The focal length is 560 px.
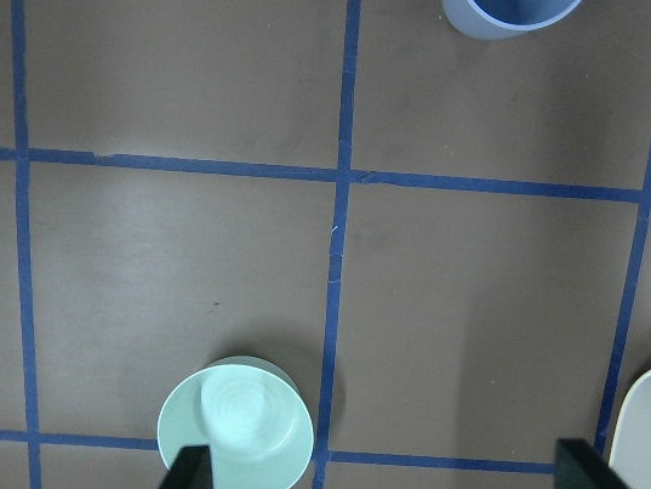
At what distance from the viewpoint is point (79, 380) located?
0.47 meters

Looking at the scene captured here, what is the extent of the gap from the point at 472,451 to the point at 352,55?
33.9cm

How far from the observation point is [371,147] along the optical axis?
0.42 metres

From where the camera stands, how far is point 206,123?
42.3 cm

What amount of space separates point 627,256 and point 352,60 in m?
0.26

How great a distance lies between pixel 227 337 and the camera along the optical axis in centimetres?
45.8

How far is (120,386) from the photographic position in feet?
1.54

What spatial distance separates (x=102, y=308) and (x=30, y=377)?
88 millimetres

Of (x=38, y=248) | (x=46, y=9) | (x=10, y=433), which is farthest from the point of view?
(x=10, y=433)

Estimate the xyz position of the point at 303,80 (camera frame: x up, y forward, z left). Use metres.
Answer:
(0.121, 0.415, 0.016)

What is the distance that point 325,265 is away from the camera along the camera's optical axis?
1.454 ft

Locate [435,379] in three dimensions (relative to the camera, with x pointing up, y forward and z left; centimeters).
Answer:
(-11.1, 46.1, -9.1)

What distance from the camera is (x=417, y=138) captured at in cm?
42.1

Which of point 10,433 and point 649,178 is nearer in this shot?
point 649,178

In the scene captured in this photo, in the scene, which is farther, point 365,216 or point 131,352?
point 131,352

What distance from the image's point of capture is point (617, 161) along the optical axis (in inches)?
16.55

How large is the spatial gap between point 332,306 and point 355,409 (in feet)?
0.30

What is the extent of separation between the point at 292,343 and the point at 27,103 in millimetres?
272

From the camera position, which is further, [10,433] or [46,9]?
[10,433]

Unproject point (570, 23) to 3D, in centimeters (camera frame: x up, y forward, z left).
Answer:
(16.1, 40.2, -17.8)

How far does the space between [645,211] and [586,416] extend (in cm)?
17.7

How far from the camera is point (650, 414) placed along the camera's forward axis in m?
0.46

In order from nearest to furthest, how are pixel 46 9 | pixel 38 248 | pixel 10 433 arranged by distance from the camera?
pixel 46 9 < pixel 38 248 < pixel 10 433
